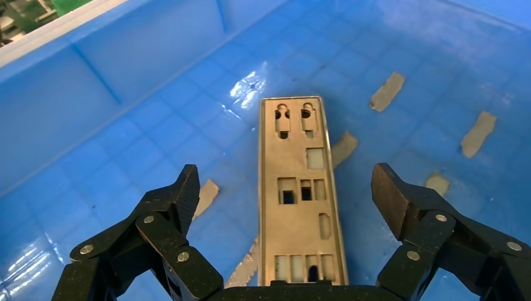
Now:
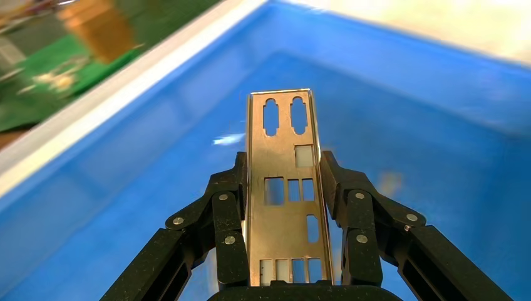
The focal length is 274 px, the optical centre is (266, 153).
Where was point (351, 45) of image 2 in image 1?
out of view
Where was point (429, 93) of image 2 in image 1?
out of view
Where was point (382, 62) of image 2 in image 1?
out of view
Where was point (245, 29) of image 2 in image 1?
out of view
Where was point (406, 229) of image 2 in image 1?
on the gripper
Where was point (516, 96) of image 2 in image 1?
out of view
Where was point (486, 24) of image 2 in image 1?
out of view
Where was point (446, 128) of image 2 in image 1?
out of view
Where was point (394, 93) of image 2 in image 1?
out of view
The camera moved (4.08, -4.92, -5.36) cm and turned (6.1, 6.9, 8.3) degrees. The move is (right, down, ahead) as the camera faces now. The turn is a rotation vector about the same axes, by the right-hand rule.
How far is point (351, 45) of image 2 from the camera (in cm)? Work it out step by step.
Same point in image 1: out of view, so can't triangulate
Depth ≈ 33.4 cm
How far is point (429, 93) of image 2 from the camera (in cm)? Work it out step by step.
Same point in image 1: out of view, so can't triangulate
Depth ≈ 31.8 cm
